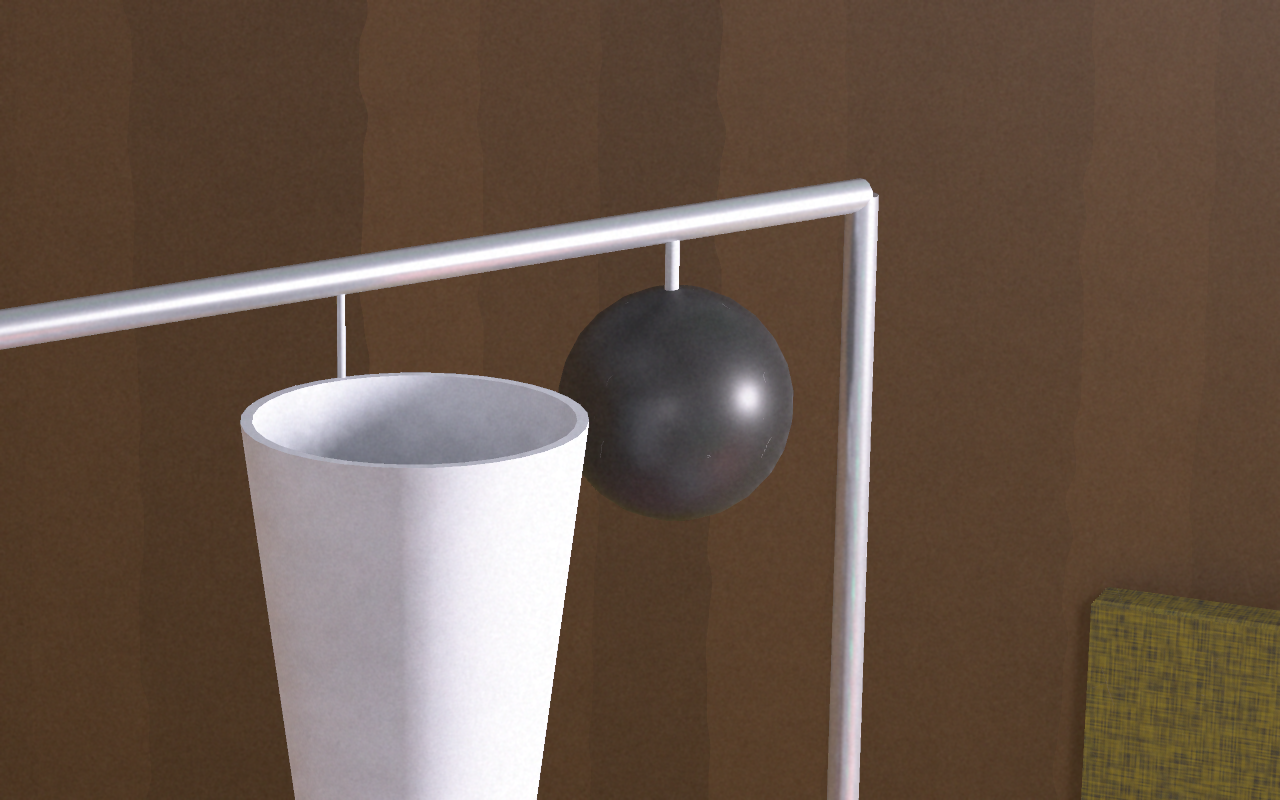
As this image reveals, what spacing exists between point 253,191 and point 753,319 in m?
2.623

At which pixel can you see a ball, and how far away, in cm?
(679, 402), 95.2 cm

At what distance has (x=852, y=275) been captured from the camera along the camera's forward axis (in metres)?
1.015

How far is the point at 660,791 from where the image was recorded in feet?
12.035

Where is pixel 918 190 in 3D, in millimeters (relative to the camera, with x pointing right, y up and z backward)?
(277, 208, -3459)

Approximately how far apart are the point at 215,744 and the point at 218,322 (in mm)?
467

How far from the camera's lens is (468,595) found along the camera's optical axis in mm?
851

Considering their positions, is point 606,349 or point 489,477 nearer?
point 489,477

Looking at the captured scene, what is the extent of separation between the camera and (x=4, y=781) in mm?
3773

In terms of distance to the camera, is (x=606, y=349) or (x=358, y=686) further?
(x=606, y=349)

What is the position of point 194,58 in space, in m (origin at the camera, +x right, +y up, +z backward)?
(-0.452, 0.346, -3.528)

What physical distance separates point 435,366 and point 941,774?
26.58 inches

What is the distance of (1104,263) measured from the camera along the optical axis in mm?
3452

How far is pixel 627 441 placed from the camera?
3.139ft

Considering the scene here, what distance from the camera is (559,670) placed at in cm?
364.8

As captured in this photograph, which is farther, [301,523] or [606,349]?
[606,349]

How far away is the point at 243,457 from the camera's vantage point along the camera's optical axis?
3635 millimetres

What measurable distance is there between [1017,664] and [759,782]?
0.991 ft
